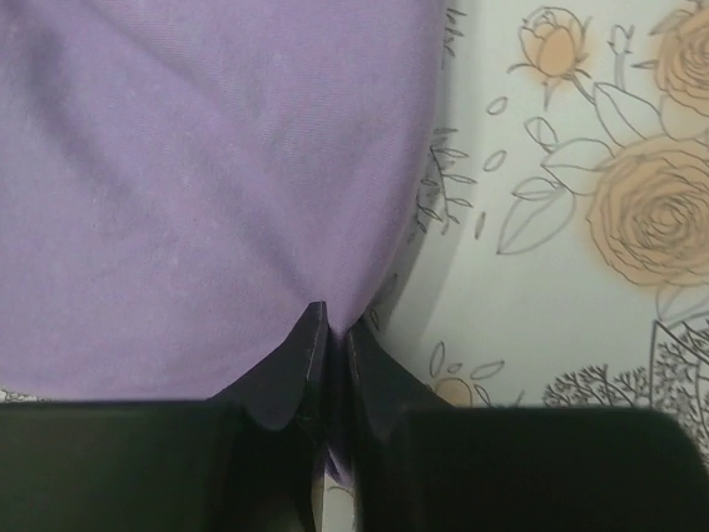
The purple t-shirt at pixel 175,165 lies at roughly 6.1 inches from the camera.
Going straight from the purple t-shirt at pixel 175,165 to the point at 560,399 covers 5.4 inches.
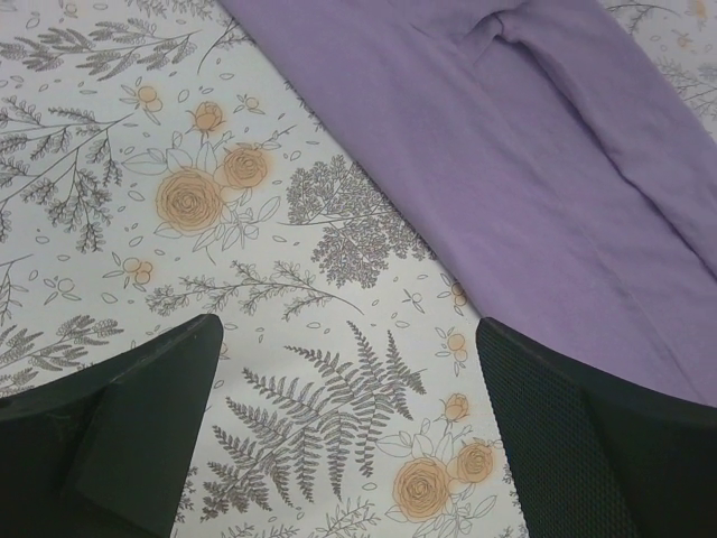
The t-shirt at pixel 504,146 lies at roughly 12.6 inches from the camera.
Going straight from the point at 20,494 to the t-shirt at pixel 504,146 covers 12.9 inches.
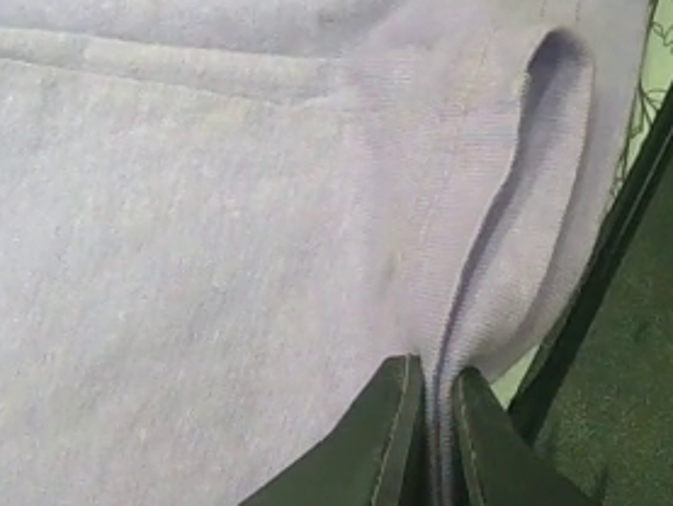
The t-shirt at pixel 120,142 lies at roughly 7.4 inches from the camera.
Going straight from the t-shirt at pixel 120,142 to the point at 32,113 covers 0.7 inches.
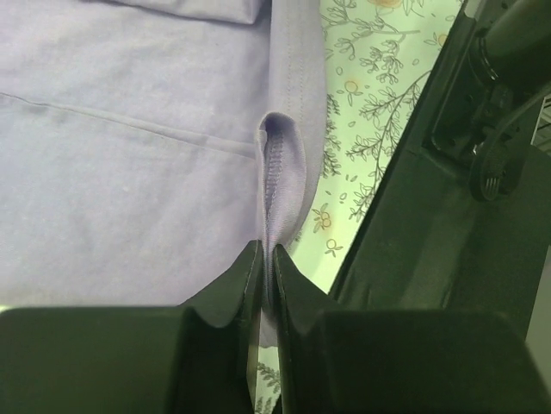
The hem at pixel 282,177 lies at roughly 6.2 inches from the camera.
Going straight from the hem at pixel 282,177 to the point at 200,183 covers 2.2 inches.
